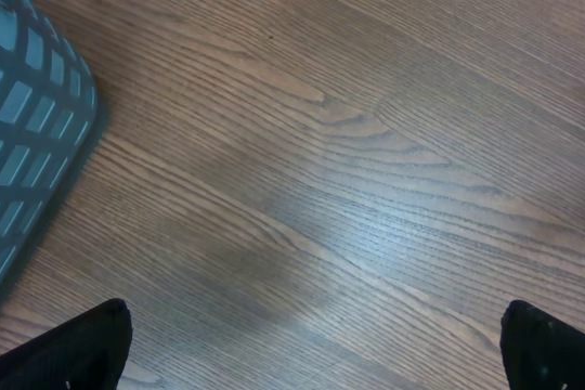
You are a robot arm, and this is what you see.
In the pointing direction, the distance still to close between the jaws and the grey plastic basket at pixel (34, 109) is 131 millimeters.
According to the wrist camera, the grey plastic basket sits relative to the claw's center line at 29 millimeters up.
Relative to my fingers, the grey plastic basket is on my left.
